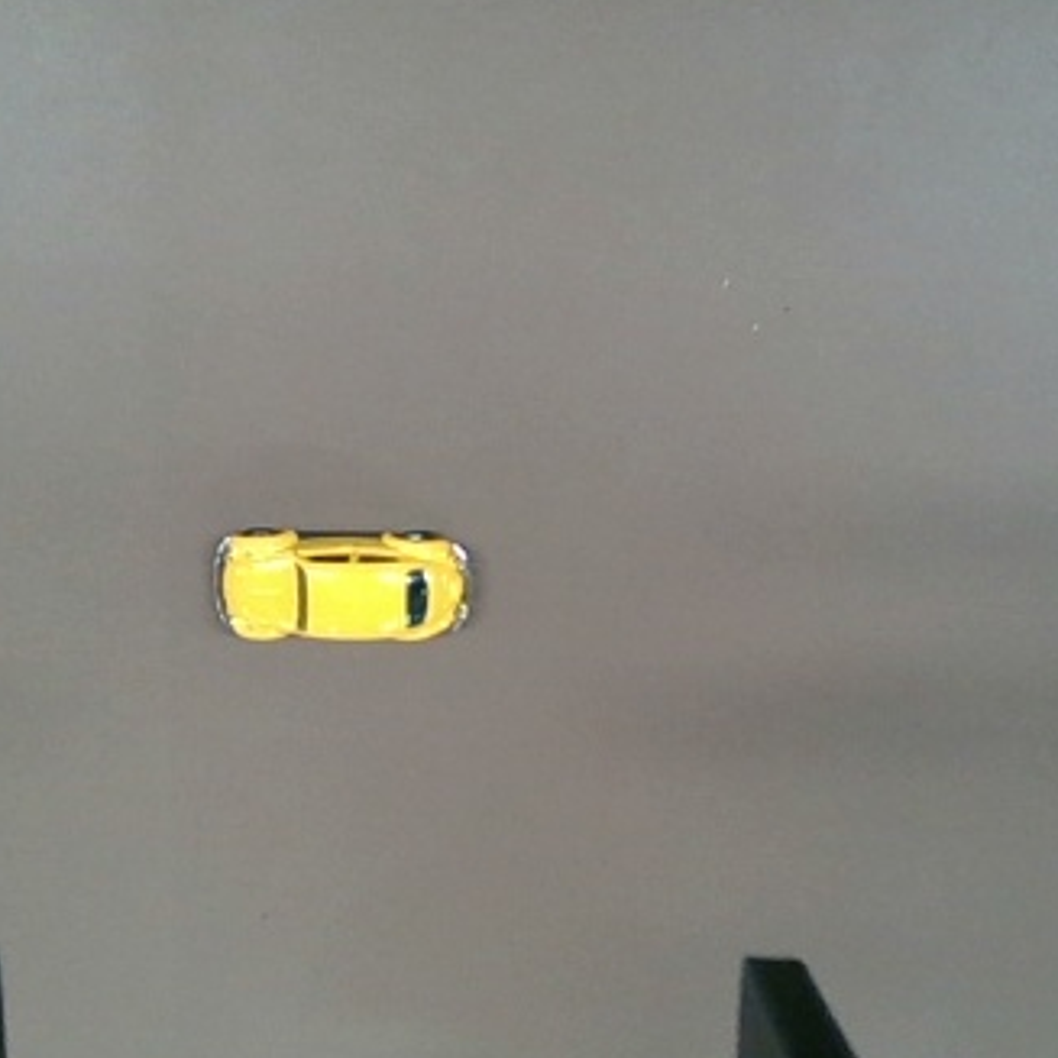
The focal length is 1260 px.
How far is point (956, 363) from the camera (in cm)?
55.1
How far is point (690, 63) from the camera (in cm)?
52.3
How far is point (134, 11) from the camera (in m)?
0.52
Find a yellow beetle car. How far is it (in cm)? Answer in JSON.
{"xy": [279, 580], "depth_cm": 54.0}
